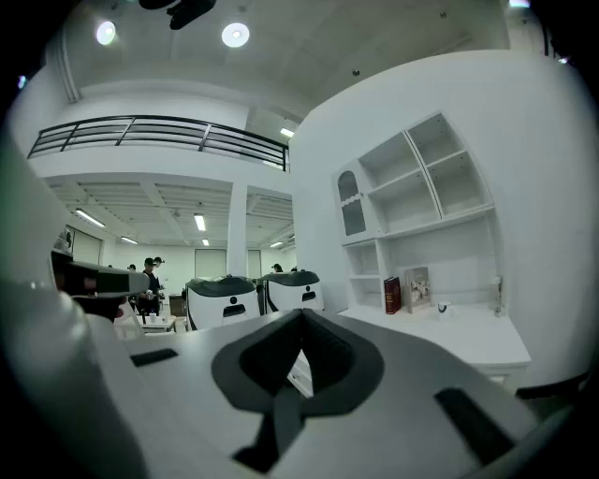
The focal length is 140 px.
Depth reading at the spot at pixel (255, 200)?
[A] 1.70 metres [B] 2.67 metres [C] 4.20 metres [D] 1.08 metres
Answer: B
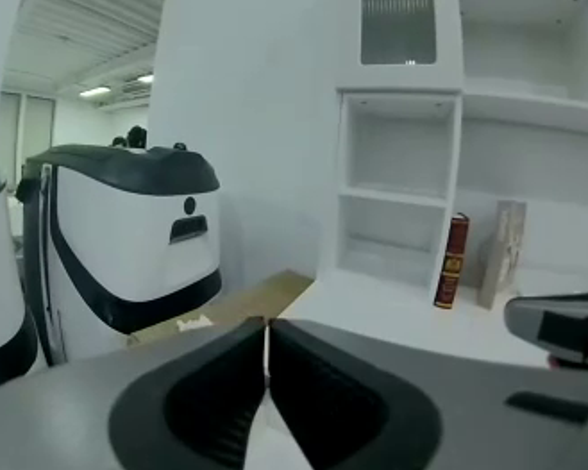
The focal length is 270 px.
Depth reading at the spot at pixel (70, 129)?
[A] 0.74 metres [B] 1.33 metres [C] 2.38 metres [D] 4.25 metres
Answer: D
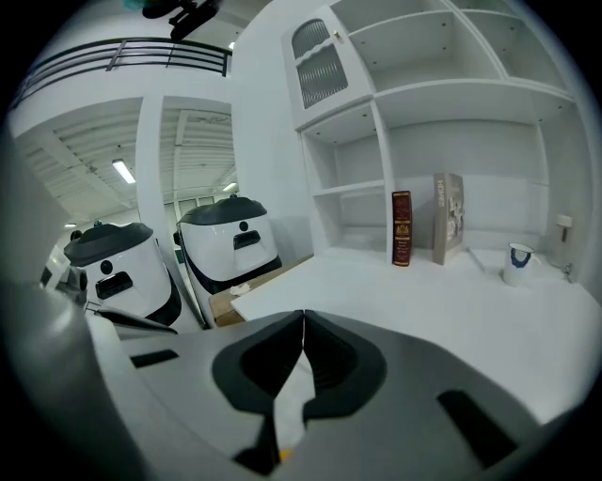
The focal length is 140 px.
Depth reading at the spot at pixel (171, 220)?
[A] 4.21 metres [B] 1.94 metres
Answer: A
